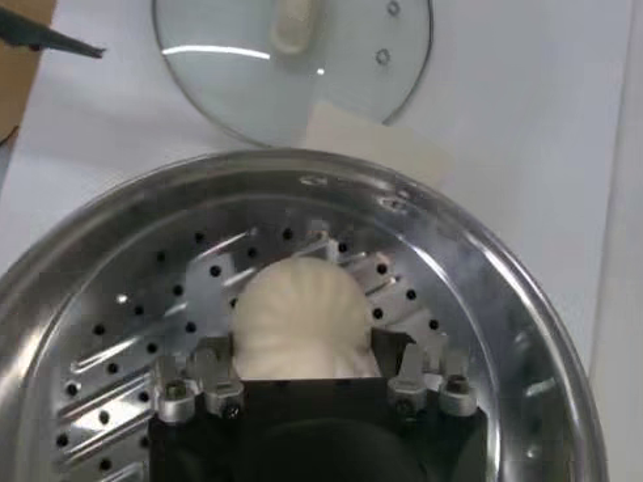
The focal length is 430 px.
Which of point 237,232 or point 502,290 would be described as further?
point 237,232

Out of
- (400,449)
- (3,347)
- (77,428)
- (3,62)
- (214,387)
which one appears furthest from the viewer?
(3,62)

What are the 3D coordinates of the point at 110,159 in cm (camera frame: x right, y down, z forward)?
(-19.9, -7.7, 39.6)

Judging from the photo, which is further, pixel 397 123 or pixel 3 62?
pixel 3 62

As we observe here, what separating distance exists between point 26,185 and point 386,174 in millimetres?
340

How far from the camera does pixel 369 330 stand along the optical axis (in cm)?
23.9

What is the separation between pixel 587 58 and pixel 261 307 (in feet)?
1.605

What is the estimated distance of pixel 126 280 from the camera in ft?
0.794

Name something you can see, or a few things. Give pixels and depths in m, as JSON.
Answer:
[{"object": "baozi", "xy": [300, 311], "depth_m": 0.233}]

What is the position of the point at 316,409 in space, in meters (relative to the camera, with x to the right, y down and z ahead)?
(-0.002, 0.058, 0.148)

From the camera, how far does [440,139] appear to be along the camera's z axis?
0.460 m

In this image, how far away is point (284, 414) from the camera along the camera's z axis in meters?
0.143

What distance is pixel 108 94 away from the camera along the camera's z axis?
40.2cm

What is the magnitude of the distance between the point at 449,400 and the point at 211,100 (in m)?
0.367

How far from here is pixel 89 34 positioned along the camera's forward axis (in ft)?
1.331

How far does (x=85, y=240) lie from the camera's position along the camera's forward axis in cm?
22.0

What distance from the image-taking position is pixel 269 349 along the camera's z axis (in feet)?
0.751

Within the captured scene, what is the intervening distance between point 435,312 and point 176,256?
0.531 ft
